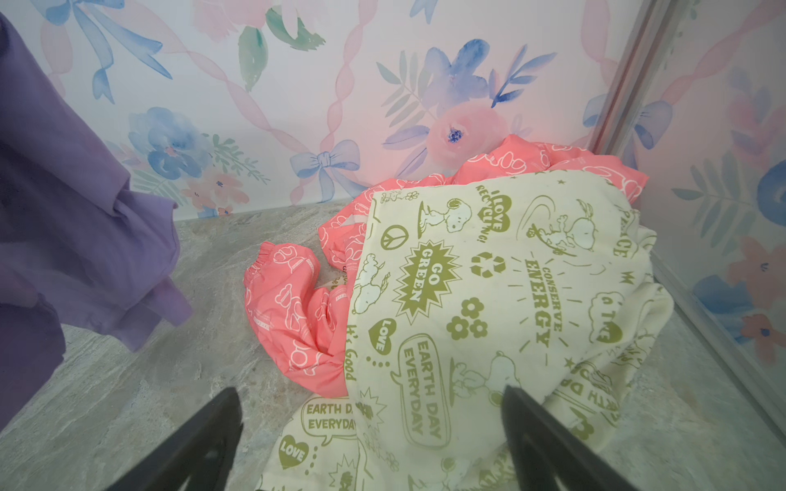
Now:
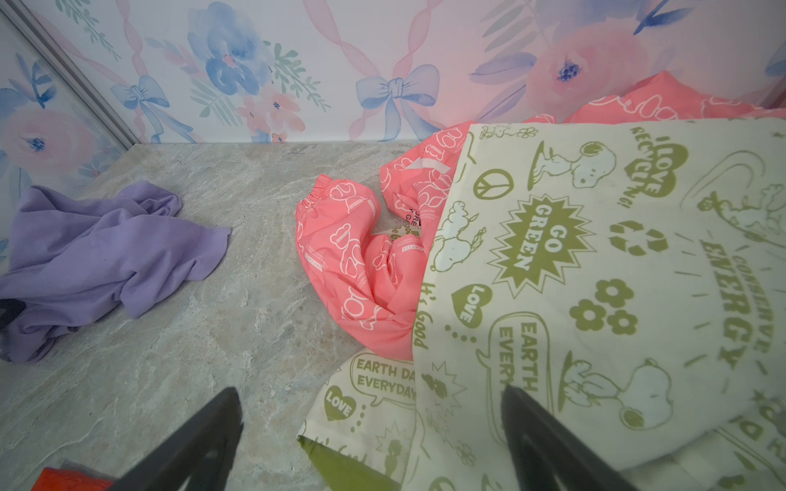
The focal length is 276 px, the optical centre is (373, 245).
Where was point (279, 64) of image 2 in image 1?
[218, 150]
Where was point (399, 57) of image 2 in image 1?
[322, 136]
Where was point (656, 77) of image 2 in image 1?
[506, 139]
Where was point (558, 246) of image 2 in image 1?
[437, 279]
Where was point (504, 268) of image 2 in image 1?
[403, 302]
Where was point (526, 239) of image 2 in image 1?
[416, 278]
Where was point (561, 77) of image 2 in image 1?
[451, 140]
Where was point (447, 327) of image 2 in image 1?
[368, 358]
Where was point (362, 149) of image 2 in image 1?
[302, 213]
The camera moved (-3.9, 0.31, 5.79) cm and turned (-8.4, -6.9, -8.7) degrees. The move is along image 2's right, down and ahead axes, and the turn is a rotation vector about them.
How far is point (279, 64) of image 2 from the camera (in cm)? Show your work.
Same point in image 1: (218, 150)
Lens distortion: small, but non-square pixels can throw off triangulation
Estimated depth ≈ 48.0 cm
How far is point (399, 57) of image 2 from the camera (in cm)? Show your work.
Same point in image 1: (322, 136)
Lens distortion: small, but non-square pixels can throw off triangulation
Estimated depth ≈ 43.1 cm
